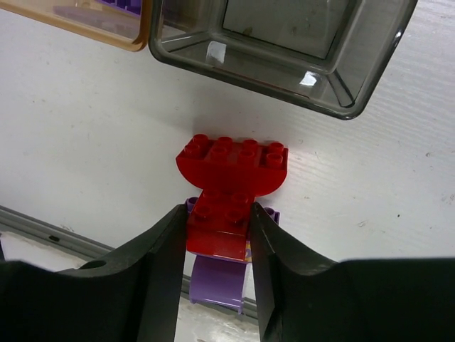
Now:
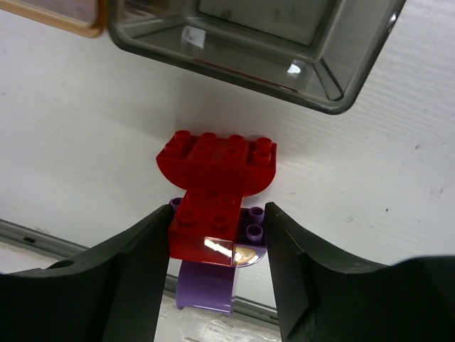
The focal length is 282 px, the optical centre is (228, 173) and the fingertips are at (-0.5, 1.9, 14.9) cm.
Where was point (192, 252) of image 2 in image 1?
[207, 246]
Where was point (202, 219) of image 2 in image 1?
[217, 215]
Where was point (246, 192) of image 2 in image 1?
[258, 192]
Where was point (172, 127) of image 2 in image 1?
[191, 130]
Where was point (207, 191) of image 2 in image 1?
[222, 190]
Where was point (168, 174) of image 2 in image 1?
[187, 173]
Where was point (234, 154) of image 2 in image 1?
[249, 156]
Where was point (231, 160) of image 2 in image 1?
[245, 162]
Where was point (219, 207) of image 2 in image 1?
[233, 205]
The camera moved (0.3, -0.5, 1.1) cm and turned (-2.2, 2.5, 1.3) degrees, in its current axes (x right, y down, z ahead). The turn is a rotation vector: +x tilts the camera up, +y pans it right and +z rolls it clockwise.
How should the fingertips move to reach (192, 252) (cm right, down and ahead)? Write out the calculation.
In image 1: (207, 246)
Lens distortion: small
Corrected for the turn = (207, 246) rotated by (2.2, -2.5, -1.3) degrees = (196, 235)
Disparity in y = 235 - 252 = -17 px
Pixels from centre = 235 - 173 = 62 px
Depth = (focal length * move down - pixels from centre * move ahead) / disparity = (282 * (-0.5) - 62 * 1.1) / (-17) = (-141 - 68.2) / (-17) = -209.2 / (-17) = 12.3 cm
Right of the camera = (x - centre x) * depth / focal length = (192 - 228) * 12.3 / 282 = -1.6 cm
Down from the camera = (y - centre y) * depth / focal length = (252 - 173) * 12.3 / 282 = 3.4 cm
Offset = (right, down, depth) - fingertips = (-1.6, 3.4, 12.3) - (-0.5, 1.9, 14.9) = (-1.1, 1.5, -2.6) cm
Between the fingers? maybe
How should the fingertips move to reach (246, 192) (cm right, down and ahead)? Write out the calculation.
In image 1: (258, 192)
Lens distortion: small
Corrected for the turn = (258, 192) rotated by (2.2, -2.5, -1.3) degrees = (246, 181)
Disparity in y = 181 - 192 = -11 px
Pixels from centre = 181 - 173 = 8 px
Depth = (focal length * move down - pixels from centre * move ahead) / disparity = (282 * (-0.5) - 8 * 1.1) / (-11) = (-141 - 8.8) / (-11) = -149.8 / (-11) = 13.6 cm
Right of the camera = (x - centre x) * depth / focal length = (246 - 228) * 13.6 / 282 = 0.9 cm
Down from the camera = (y - centre y) * depth / focal length = (192 - 173) * 13.6 / 282 = 0.9 cm
Offset = (right, down, depth) - fingertips = (0.9, 0.9, 13.6) - (-0.5, 1.9, 14.9) = (1.4, -1.0, -1.3) cm
Between the fingers? maybe
